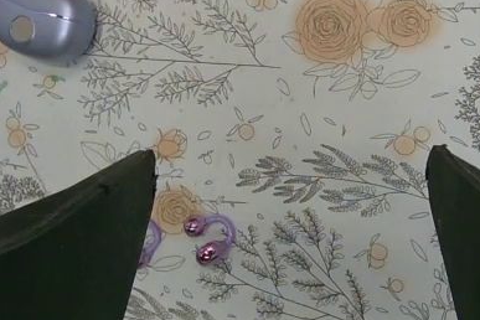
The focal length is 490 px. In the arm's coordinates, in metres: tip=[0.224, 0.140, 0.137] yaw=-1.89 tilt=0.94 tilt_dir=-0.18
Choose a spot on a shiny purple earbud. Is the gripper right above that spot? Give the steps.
Shiny purple earbud: pixel (213, 249)
Spot straight below the gripper: (336, 147)
Error right in the image ≈ -0.068 m
Error up in the image ≈ -0.057 m
Image right, in the arm's axes = (cos(yaw), sin(yaw)) = (cos(-1.89), sin(-1.89)) = (-0.314, -0.949)
Image up, in the arm's axes = (-sin(yaw), cos(yaw)) = (0.949, -0.314)
Move = error right × image right + error up × image up = -0.068 × (-0.314, -0.949) + (-0.057) × (0.949, -0.314) = (-0.033, 0.082) m
New position = tip + move = (0.224, 0.140) + (-0.033, 0.082) = (0.191, 0.222) m
Length of the move = √((-0.033)² + 0.082²) = 0.088 m
Lined up (within 0.02 m)? 0.088 ≥ 0.02, so no
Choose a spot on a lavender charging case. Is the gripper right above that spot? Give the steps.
Lavender charging case: pixel (40, 16)
Spot straight below the gripper: (336, 147)
Error right in the image ≈ -0.166 m
Error up in the image ≈ 0.073 m
Image right, in the arm's axes = (cos(yaw), sin(yaw)) = (cos(-1.89), sin(-1.89)) = (-0.314, -0.949)
Image up, in the arm's axes = (-sin(yaw), cos(yaw)) = (0.949, -0.314)
Move = error right × image right + error up × image up = -0.166 × (-0.314, -0.949) + 0.073 × (0.949, -0.314) = (0.121, 0.135) m
New position = tip + move = (0.224, 0.140) + (0.121, 0.135) = (0.345, 0.275) m
Length of the move = √(0.121² + 0.135²) = 0.181 m
Lined up (within 0.02 m)? 0.181 ≥ 0.02, so no
